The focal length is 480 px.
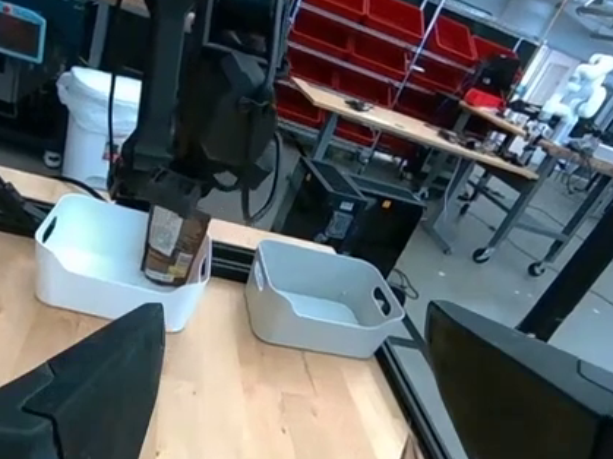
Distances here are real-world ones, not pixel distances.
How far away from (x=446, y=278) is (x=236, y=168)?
309.1 cm

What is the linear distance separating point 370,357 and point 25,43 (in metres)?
2.32

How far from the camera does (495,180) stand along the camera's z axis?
15.665 ft

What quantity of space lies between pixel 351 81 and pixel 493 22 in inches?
66.48

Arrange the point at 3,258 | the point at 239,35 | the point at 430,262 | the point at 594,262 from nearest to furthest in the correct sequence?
the point at 239,35 → the point at 3,258 → the point at 594,262 → the point at 430,262

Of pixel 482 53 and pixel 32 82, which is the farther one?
pixel 482 53

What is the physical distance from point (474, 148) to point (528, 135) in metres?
0.38

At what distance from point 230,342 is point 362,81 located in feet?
13.28

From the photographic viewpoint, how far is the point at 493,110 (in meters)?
4.21

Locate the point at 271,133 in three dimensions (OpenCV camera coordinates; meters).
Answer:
(-0.031, -0.082, 0.409)

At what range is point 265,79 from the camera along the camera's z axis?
0.40 meters

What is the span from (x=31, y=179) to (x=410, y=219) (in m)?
2.24

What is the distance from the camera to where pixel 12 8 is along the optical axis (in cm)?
203.8

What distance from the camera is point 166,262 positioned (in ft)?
1.91

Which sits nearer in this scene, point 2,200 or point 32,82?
point 2,200

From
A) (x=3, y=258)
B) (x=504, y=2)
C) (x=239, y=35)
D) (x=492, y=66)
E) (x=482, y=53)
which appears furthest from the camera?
(x=504, y=2)

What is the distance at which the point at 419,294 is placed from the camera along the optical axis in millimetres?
2993

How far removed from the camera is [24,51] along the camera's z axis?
84.65 inches

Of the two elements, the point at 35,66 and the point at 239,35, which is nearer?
the point at 239,35

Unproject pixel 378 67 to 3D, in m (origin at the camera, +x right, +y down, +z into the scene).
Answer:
(0.608, -1.413, 4.289)

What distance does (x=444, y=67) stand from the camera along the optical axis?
4.49 meters

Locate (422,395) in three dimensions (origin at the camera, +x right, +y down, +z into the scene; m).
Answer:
(0.149, 0.219, 0.640)

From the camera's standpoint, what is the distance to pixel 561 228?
4441 mm
